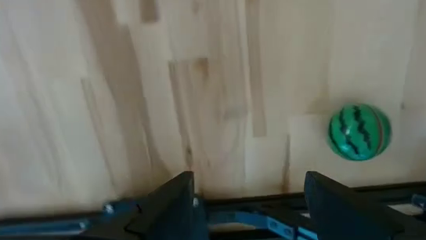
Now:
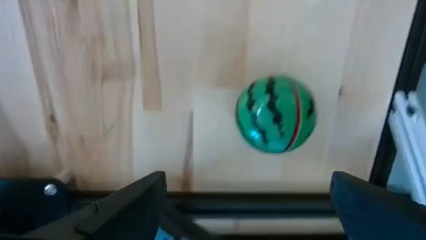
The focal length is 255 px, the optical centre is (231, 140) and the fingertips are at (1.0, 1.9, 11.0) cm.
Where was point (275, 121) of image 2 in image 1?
[365, 140]
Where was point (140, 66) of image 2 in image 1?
[251, 107]
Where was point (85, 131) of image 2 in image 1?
[211, 157]
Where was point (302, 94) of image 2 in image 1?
[380, 116]
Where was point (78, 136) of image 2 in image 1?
[206, 161]
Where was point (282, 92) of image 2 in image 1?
[366, 117]
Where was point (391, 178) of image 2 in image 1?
out of view
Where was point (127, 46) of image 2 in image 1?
[241, 95]
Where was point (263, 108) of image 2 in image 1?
[353, 130]
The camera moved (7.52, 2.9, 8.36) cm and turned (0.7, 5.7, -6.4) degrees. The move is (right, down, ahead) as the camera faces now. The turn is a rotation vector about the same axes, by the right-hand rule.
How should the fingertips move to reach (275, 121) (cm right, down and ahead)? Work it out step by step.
Match in image 1: (365, 140)
Lens distortion: small
Without the rotation = (365, 140) rotated by (-0.7, -5.7, 6.4) degrees = (333, 156)
Parallax in x = 333 - 275 = 58 px
Pixels from centre = 333 - 231 = 102 px
Depth = (focal length × move right - pixels from centre × move ahead) / parallax = (255 × 7.52 - 102 × 8.36) / 58 = (1917.6 - 852.72) / 58 = 1064.88 / 58 = 18.4 cm
Right of the camera = (x - centre x) × depth / focal length = (275 - 231) × 18.4 / 255 = 3.2 cm
Down from the camera = (y - centre y) × depth / focal length = (121 - 140) × 18.4 / 255 = -1.4 cm
Offset = (right, down, depth) - fingertips = (3.2, -1.4, 18.4) - (1.0, 1.9, 11.0) = (2.2, -3.3, 7.4) cm
Between the fingers? no
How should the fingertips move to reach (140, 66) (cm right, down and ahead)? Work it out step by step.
Match in image 1: (251, 107)
Lens distortion: small
Without the rotation = (251, 107) rotated by (-0.7, -5.7, 6.4) degrees = (229, 111)
Parallax in x = 229 - 140 = 89 px
Pixels from centre = 229 - 231 = -2 px
Depth = (focal length × move right - pixels from centre × move ahead) / parallax = (255 × 7.52 - (-2) × 8.36) / 89 = (1917.6 - (-16.72)) / 89 = 1934.32 / 89 = 21.7 cm
Right of the camera = (x - centre x) × depth / focal length = (140 - 231) × 21.7 / 255 = -7.7 cm
Down from the camera = (y - centre y) × depth / focal length = (66 - 140) × 21.7 / 255 = -6.3 cm
Offset = (right, down, depth) - fingertips = (-7.7, -6.3, 21.7) - (1.0, 1.9, 11.0) = (-8.7, -8.2, 10.7) cm
Between the fingers? no
